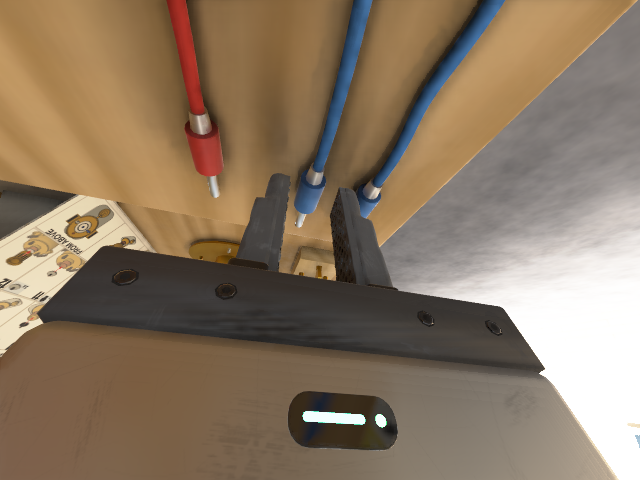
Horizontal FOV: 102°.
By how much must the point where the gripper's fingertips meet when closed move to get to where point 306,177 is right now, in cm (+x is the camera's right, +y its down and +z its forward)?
(-0.3, -1.2, 0.3)

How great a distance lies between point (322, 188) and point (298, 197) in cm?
1.9

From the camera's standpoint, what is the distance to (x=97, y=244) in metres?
0.458

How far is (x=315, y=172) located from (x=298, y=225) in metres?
0.062

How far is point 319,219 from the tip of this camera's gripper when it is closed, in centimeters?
6.1

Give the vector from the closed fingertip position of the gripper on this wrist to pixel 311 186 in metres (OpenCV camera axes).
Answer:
(0.000, -0.006, 0.002)

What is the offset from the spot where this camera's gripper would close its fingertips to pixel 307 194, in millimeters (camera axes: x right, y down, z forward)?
(-3, -2, 7)

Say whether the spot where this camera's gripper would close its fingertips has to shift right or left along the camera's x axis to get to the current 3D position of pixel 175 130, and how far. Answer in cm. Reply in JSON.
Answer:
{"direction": "left", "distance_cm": 7.5}

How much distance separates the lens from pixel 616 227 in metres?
1.510

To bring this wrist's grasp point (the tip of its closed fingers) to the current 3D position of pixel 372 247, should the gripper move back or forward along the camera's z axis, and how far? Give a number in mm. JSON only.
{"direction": "back", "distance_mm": 43}

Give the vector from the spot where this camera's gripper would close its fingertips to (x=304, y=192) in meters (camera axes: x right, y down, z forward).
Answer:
(-0.004, -0.003, 0.007)

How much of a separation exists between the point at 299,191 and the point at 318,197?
12mm

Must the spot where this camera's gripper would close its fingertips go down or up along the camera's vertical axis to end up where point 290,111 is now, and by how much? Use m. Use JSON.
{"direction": "up", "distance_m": 0.037}

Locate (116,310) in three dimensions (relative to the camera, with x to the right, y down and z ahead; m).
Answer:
(-0.039, 0.013, 0.049)

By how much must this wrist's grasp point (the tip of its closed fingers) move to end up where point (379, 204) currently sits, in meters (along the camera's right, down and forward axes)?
(0.048, 0.000, 0.036)

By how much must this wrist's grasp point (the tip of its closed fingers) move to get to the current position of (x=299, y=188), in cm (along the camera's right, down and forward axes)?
(-0.8, -0.6, 0.9)

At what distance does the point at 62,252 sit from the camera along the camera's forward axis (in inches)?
16.13

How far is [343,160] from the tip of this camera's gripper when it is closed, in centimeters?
2.8

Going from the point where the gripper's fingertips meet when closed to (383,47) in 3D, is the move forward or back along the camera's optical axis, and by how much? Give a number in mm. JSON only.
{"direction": "back", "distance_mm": 52}

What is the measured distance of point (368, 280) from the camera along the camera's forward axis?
9.1 centimetres
